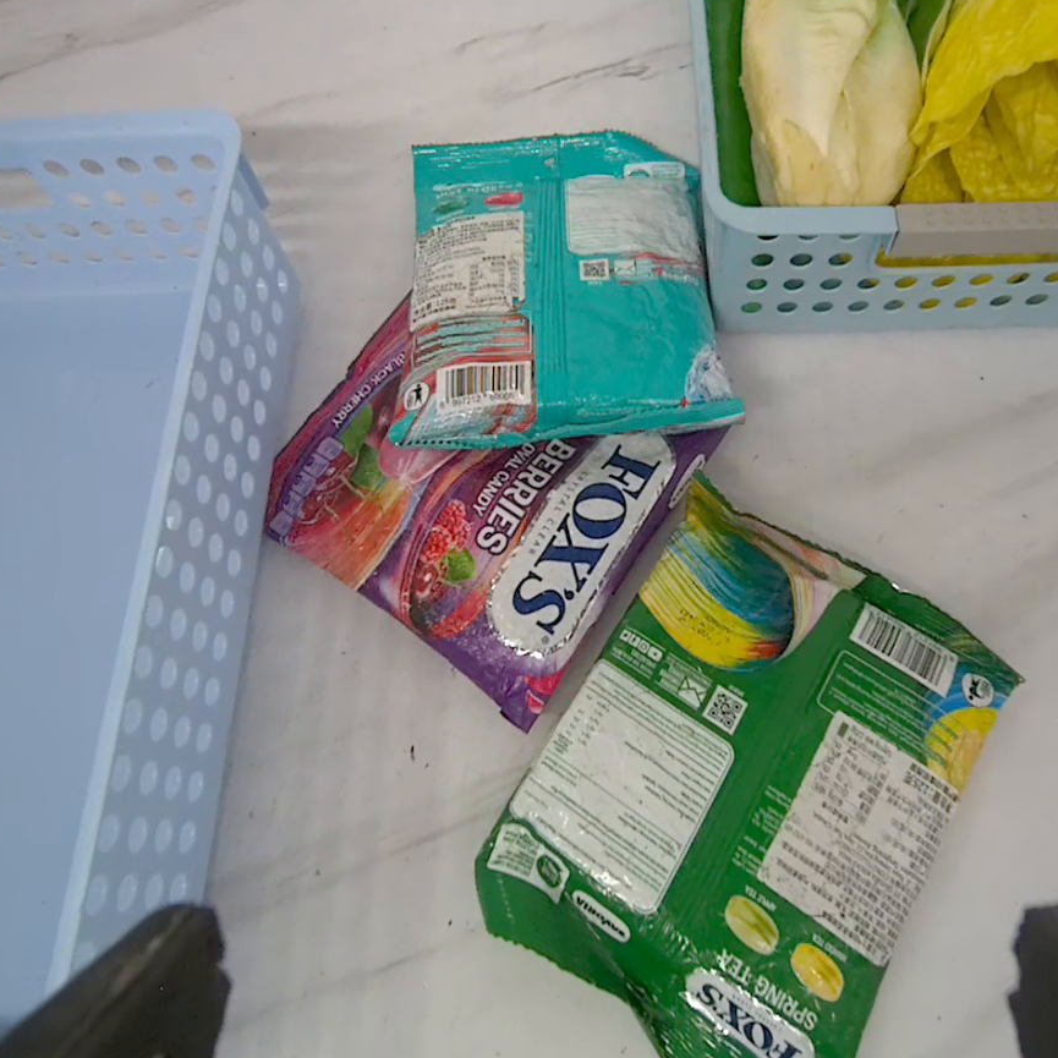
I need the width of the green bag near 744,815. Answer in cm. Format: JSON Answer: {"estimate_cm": 12.8}
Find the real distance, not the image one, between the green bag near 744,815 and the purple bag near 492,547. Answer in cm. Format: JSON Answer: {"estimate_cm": 12.5}
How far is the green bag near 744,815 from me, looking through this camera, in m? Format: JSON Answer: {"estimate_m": 0.274}
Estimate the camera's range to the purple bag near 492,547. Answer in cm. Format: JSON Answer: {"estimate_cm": 30.9}
